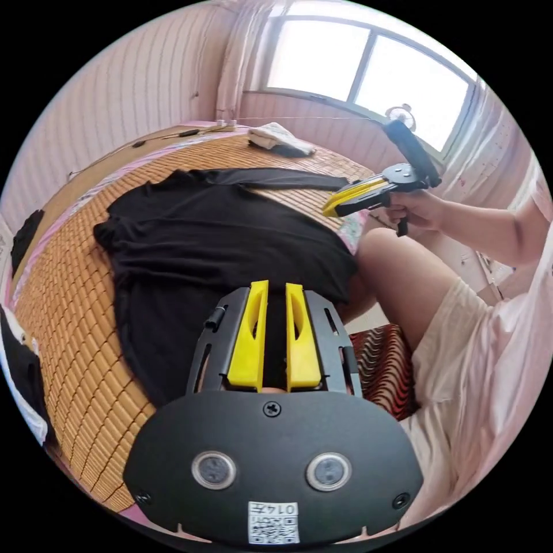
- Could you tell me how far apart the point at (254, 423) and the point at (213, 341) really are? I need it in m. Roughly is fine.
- It comes to 0.04m.
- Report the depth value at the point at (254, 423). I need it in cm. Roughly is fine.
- Approximately 4cm.
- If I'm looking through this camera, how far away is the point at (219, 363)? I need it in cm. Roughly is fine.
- It's about 6cm away.
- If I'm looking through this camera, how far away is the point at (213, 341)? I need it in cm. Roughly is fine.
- About 7cm from the camera.
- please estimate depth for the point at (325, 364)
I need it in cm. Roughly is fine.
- Close to 7cm.
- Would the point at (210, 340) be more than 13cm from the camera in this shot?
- Nope
